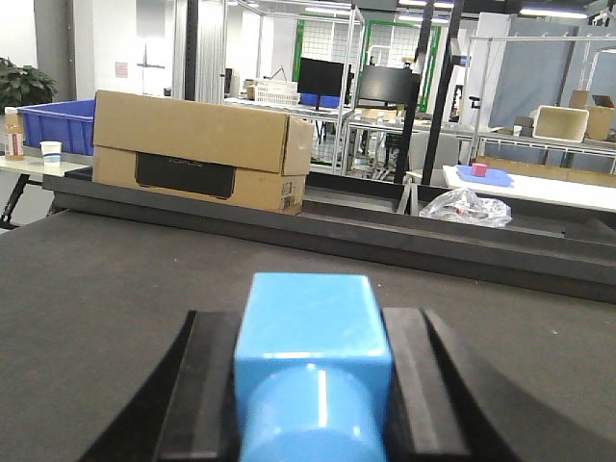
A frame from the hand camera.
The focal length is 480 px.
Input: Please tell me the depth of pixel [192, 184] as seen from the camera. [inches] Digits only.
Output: 42.4
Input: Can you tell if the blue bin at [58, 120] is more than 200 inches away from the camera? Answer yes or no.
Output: no
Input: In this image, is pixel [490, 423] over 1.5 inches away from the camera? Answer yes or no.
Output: yes
